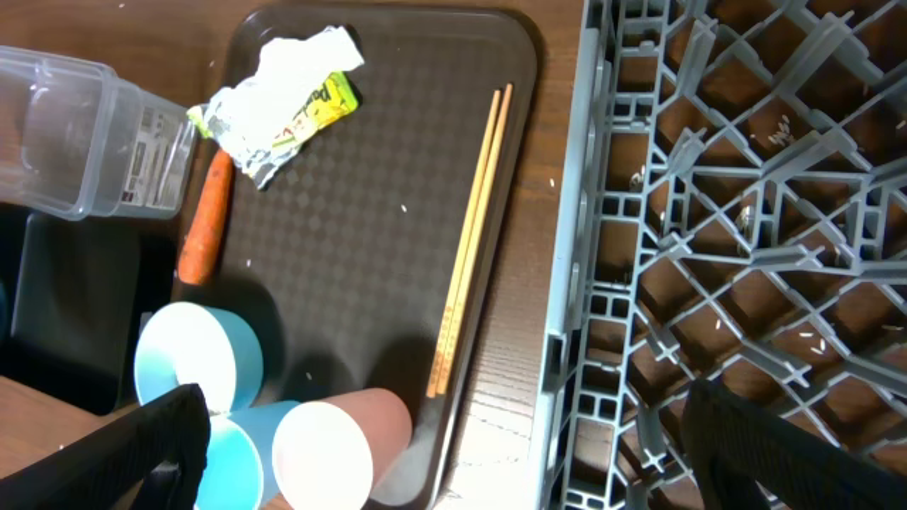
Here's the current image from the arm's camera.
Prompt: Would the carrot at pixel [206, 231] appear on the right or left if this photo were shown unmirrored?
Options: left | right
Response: left

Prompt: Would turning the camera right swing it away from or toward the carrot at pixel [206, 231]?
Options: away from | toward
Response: away from

